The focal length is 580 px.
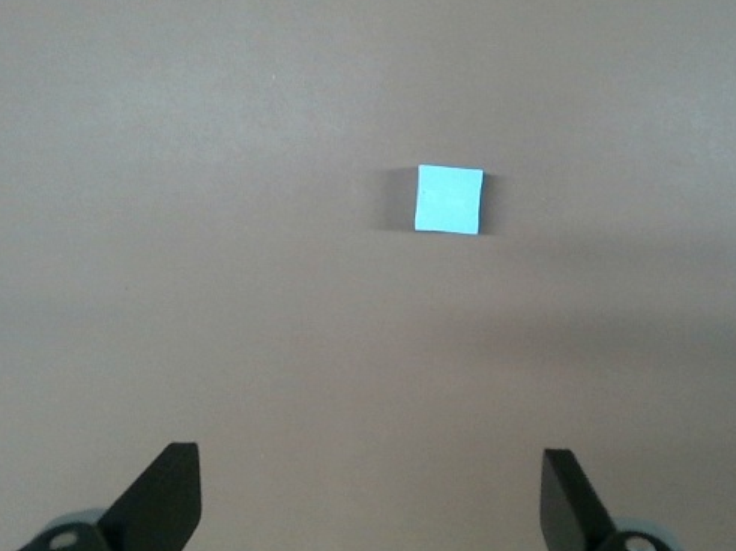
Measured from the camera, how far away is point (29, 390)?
0.664 m

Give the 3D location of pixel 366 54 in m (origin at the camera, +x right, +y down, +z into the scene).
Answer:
(-0.001, -0.220, 0.573)

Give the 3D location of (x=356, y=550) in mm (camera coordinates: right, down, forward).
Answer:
(-13, 314, 670)

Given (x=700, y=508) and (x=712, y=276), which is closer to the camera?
(x=712, y=276)

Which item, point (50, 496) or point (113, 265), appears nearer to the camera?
point (113, 265)

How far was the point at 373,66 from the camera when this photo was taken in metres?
0.574

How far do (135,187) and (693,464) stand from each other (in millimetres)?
672

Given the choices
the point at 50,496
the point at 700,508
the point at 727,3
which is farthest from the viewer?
the point at 50,496

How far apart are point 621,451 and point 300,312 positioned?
0.383m

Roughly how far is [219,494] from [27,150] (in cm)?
42.2

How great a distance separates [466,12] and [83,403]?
0.582 metres

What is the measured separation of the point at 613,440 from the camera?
0.623 m

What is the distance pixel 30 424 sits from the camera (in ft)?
2.203

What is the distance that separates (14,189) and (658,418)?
28.68 inches

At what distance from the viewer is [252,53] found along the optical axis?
22.88 inches

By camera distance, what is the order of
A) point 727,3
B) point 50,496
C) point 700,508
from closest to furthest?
point 727,3 < point 700,508 < point 50,496

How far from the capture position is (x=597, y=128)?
0.567 m

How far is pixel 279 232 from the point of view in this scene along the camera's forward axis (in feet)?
2.007

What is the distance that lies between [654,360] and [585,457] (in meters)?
0.131

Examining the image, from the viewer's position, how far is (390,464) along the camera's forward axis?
25.52 inches

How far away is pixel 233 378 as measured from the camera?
64.4 cm

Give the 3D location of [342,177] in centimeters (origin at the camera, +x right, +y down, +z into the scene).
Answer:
(-2.5, -10.1, 59.7)

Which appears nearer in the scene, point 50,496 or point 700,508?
point 700,508
